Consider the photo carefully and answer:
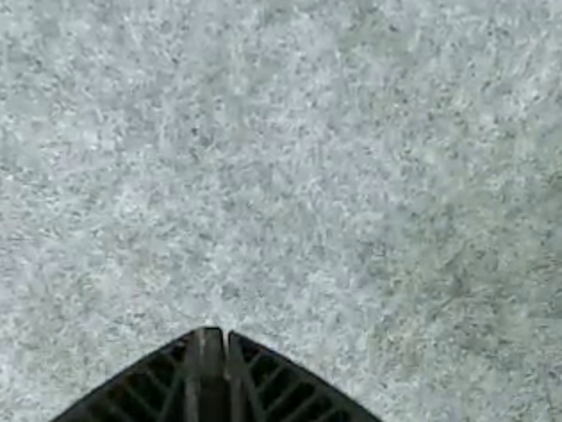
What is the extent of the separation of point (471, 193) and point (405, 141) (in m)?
0.020

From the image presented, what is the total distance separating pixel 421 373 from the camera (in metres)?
0.199

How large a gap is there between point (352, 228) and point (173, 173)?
4.4 centimetres

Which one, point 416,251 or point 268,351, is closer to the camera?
point 268,351

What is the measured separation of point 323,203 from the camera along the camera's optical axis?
189mm

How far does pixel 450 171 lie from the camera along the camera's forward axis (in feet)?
0.613

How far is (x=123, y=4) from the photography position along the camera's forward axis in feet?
0.588

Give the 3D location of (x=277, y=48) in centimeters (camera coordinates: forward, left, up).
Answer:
(18.1, 0.1, 3.6)

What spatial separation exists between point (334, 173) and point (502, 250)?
43mm

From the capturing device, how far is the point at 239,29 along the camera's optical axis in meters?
0.180

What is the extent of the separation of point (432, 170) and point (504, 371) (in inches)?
2.10

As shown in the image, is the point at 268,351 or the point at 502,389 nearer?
the point at 268,351

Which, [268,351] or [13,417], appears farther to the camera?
[13,417]

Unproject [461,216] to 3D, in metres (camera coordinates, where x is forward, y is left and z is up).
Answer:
(0.189, -0.042, -0.001)

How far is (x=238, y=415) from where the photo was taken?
11.8 cm

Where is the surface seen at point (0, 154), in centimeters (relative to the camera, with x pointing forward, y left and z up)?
(18.7, 6.5, 1.3)

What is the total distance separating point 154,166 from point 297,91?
0.037m

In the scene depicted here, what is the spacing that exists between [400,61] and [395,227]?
38mm

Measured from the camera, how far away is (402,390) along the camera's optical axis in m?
0.200

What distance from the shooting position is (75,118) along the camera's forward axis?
0.185 meters

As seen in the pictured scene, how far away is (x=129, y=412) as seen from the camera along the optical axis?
0.112 m
